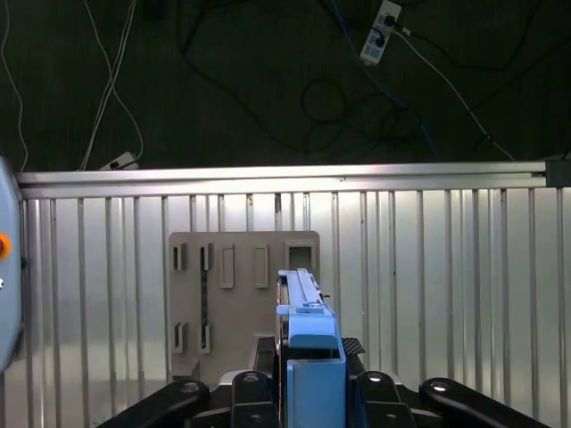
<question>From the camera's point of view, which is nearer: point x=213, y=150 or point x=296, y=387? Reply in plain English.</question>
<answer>Point x=296, y=387, it seems.</answer>
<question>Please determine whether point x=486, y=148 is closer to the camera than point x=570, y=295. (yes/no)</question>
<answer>no</answer>
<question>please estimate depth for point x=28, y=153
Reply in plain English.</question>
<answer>About 134 centimetres.</answer>
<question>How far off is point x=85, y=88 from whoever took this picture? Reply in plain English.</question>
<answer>It's roughly 134 centimetres from the lens.</answer>
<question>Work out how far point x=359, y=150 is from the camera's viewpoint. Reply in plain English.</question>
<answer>Around 134 centimetres.</answer>
